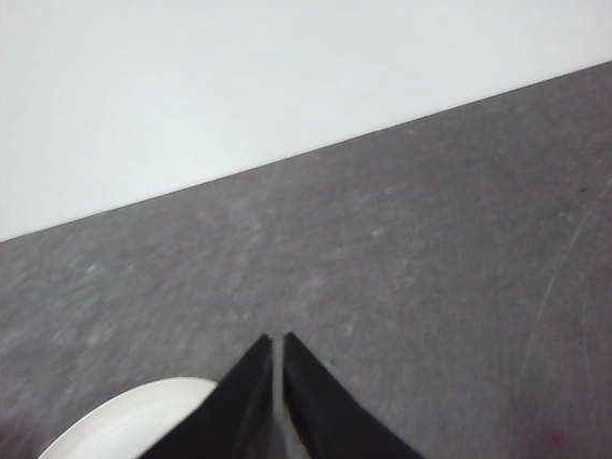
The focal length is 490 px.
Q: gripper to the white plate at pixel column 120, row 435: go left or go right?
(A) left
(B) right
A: (A)
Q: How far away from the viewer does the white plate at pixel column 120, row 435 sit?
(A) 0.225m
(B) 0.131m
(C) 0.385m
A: (C)
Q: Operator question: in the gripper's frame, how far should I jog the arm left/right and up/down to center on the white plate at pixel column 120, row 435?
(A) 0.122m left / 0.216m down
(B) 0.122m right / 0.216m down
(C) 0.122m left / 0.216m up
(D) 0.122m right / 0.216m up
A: (A)
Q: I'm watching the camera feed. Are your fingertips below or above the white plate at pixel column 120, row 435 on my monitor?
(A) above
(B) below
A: (A)
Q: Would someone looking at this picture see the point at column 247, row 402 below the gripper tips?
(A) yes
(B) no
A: (A)
